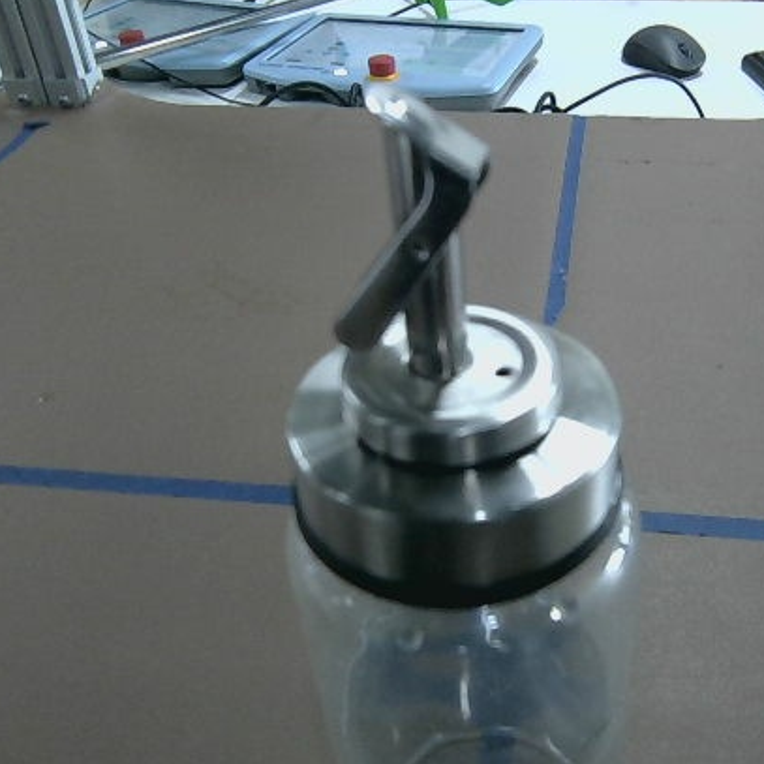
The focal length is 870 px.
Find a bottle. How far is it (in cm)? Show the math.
Location: (462, 532)
Edges: (291, 457), (618, 457)
Apparent span = 618 - 291 = 327 px
Physical span ≈ 4.7 cm
Distance from the camera = focal length · physical span / apparent span = 870 · 4.7 / 327 = 12.5 cm
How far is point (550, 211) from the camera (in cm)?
53.0
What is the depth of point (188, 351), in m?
0.42
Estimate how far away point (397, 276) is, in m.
0.11
